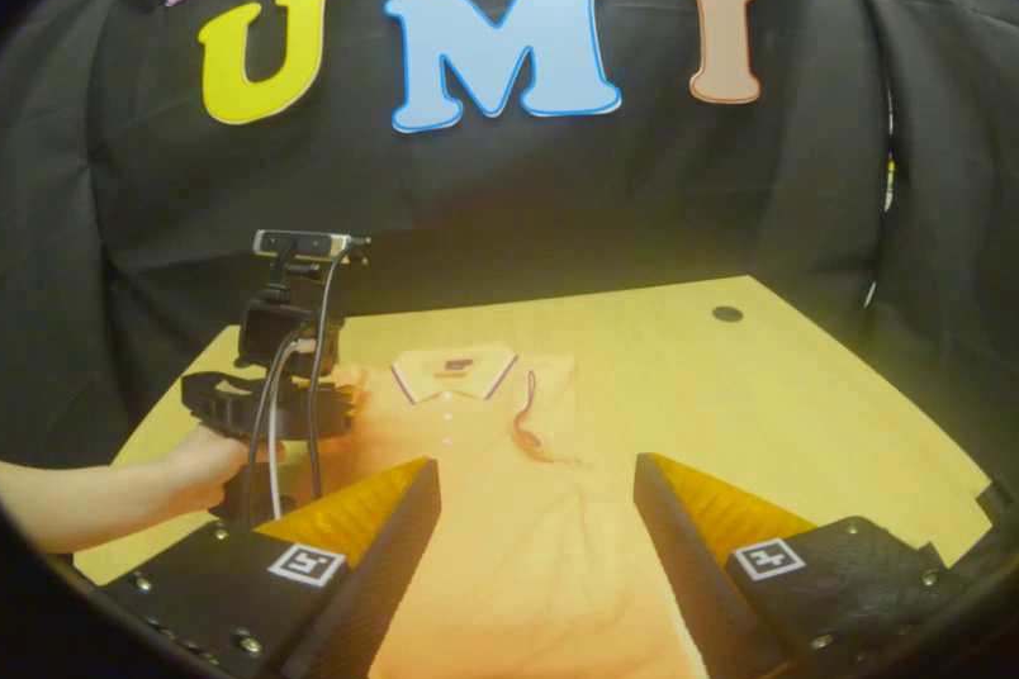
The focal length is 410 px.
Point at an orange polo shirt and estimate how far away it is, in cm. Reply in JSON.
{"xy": [513, 566], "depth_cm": 26.6}
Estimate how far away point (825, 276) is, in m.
0.68
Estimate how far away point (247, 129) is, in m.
0.50
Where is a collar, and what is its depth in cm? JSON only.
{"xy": [463, 370], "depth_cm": 52.9}
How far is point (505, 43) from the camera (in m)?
0.50
